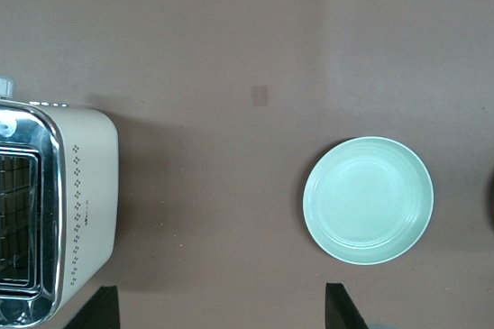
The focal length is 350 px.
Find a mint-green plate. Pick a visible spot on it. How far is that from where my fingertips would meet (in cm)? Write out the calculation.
Where the fingertips would meet: at (224, 292), depth ≈ 16.4 cm
Mint-green plate: at (368, 193), depth ≈ 54.1 cm
Forward = object depth - fingertip depth = 54.1 - 16.4 = 37.7 cm
Right of the fingertips ≈ 19.9 cm
Down from the fingertips ≈ -1.2 cm
Total distance = sqrt(forward^2 + right^2 + down^2) = sqrt(37.7^2 + 19.9^2 + (-1.2)^2) = 42.6 cm
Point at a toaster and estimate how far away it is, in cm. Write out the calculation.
Pixel: (38, 163)
Edge pixels: (36, 102), (36, 324)
Span in pixels = 324 - 102 = 222 px
True span ≈ 24.3 cm
Distance from the camera = focal length * true span / span in pixels = 350 * 24.3 / 222 = 38.3 cm
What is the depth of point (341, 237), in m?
0.546
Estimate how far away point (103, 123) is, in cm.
48.3
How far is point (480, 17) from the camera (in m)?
0.519
